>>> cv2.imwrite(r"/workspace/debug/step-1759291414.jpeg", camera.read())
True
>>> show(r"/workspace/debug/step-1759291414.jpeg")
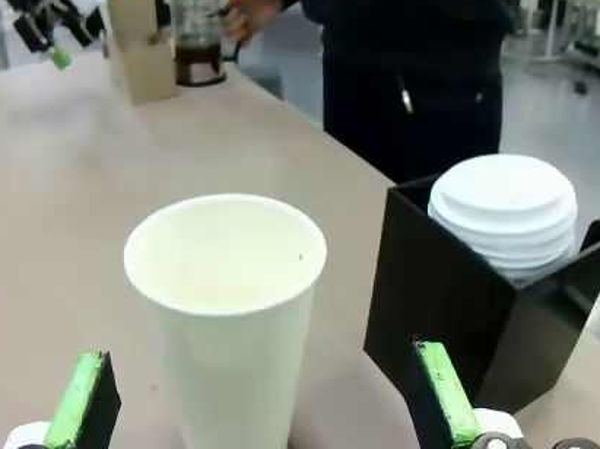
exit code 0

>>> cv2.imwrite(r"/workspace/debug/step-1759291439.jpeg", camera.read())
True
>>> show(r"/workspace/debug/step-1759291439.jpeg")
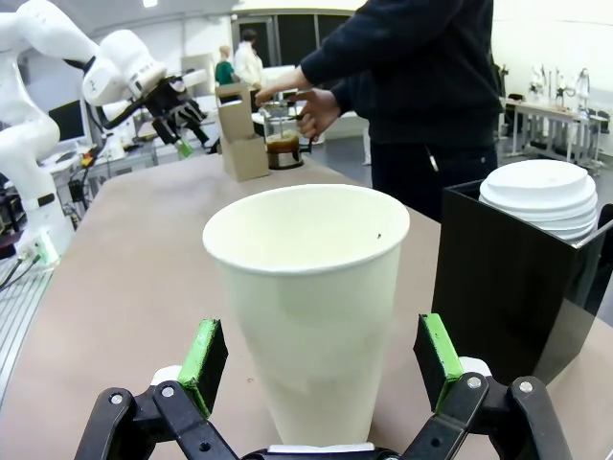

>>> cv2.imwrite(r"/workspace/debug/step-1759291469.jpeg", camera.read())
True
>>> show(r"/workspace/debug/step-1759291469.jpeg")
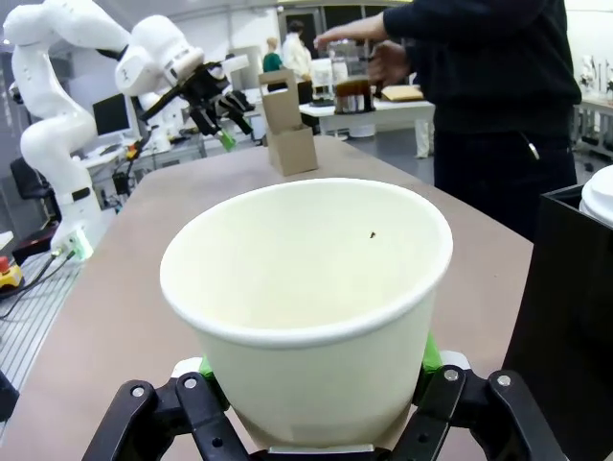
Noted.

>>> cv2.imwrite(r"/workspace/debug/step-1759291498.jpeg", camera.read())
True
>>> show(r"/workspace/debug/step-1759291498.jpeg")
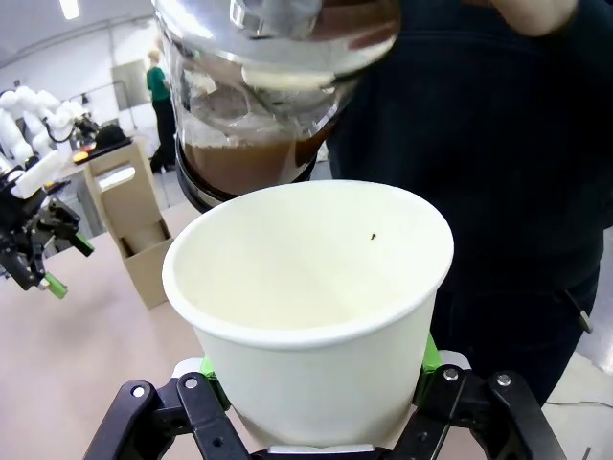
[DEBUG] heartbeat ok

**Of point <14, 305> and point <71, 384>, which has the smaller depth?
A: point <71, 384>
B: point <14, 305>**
A: point <71, 384>

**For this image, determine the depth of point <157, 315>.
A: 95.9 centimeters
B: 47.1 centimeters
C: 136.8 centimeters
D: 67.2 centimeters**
B: 47.1 centimeters

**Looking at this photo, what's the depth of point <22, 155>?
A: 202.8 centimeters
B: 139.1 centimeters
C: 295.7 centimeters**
B: 139.1 centimeters

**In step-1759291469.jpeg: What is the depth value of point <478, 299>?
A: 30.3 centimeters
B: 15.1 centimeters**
A: 30.3 centimeters

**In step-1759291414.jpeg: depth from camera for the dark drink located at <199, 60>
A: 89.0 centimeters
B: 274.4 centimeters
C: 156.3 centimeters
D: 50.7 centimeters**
A: 89.0 centimeters

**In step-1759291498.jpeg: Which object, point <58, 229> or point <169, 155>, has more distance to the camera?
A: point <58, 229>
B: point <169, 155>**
B: point <169, 155>

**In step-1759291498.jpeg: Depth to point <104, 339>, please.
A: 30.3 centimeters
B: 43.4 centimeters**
B: 43.4 centimeters

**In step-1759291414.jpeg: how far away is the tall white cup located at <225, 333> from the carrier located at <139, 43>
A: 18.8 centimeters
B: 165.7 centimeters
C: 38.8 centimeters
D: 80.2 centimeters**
D: 80.2 centimeters

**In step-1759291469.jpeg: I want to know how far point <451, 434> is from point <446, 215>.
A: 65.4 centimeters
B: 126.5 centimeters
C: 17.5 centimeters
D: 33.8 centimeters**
D: 33.8 centimeters

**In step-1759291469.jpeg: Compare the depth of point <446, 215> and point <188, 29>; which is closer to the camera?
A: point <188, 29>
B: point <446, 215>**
B: point <446, 215>

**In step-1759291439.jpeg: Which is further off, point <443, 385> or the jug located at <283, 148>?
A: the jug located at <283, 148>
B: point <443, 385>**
A: the jug located at <283, 148>

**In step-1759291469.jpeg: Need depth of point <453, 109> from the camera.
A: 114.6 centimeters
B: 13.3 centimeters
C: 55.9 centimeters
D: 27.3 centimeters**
C: 55.9 centimeters

